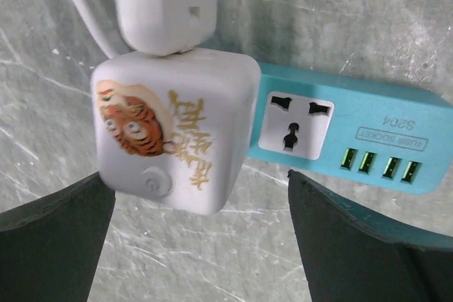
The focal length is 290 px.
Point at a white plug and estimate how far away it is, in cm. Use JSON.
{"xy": [164, 4], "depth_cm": 9.5}
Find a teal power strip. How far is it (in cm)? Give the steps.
Location: (380, 135)
Opposite edges: (350, 180), (367, 81)
Size in pixels = sqrt((367 - 350)**2 + (180 - 81)**2) = 100 px
Physical size ~ 5.4 cm
Depth = focal length * physical size / size in pixels = 290 * 5.4 / 100 = 15.7 cm
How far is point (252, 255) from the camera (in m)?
0.240
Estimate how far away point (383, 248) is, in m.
0.066
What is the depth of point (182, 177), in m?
0.112
